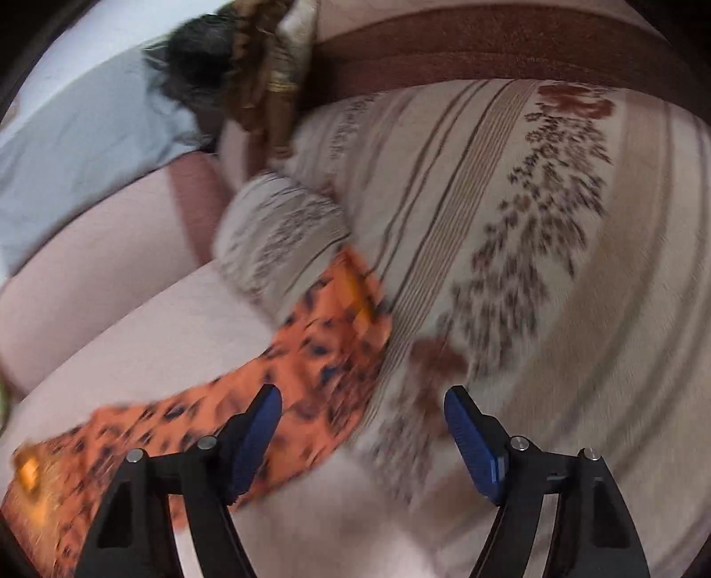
**Question:** Which lies at the greater depth: the surface at column 371, row 266 or the surface at column 195, row 113?
**Answer:** The surface at column 195, row 113

**Question:** Tell me the distance from the camera to the surface at column 297, row 94. Measure in cm.
**Answer:** About 30.6 centimetres

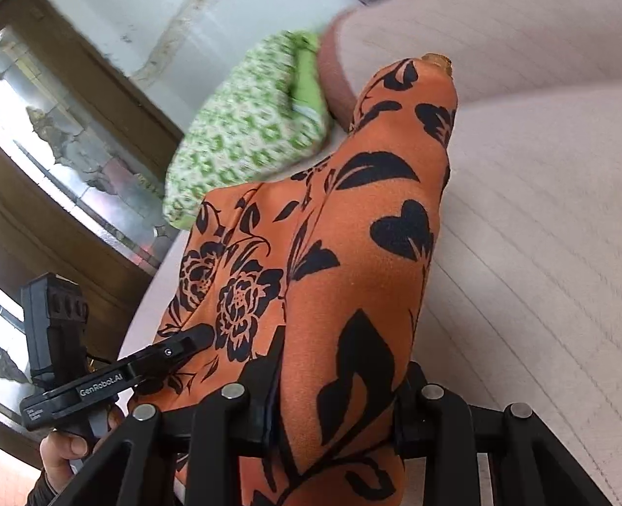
**Question:** Which lies at the greater depth: the surface at column 485, row 37 or the surface at column 149, row 259?
**Answer:** The surface at column 149, row 259

**Question:** Tell me the distance from the camera to the surface at column 306, row 319. Measure in cm.
**Answer:** About 7.6 centimetres

